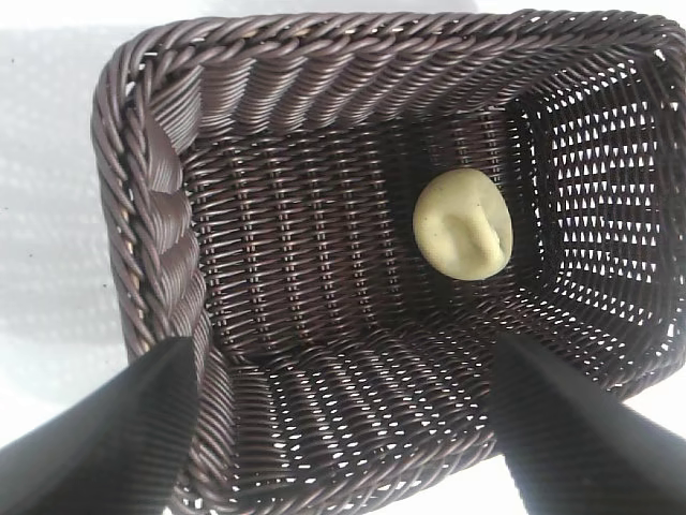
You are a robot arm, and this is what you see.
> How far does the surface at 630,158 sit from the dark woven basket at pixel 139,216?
Somewhere around 26.2cm.
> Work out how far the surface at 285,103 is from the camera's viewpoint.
It's about 25.9cm away.
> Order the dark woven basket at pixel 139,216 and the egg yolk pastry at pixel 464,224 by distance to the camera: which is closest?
The dark woven basket.
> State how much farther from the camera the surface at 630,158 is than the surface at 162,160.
I'd say 10.2cm.
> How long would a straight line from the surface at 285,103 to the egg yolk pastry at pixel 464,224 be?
They're about 12.3cm apart.
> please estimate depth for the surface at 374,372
Approximately 29.3cm.
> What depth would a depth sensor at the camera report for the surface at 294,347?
31.1cm, roughly.
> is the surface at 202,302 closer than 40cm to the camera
yep
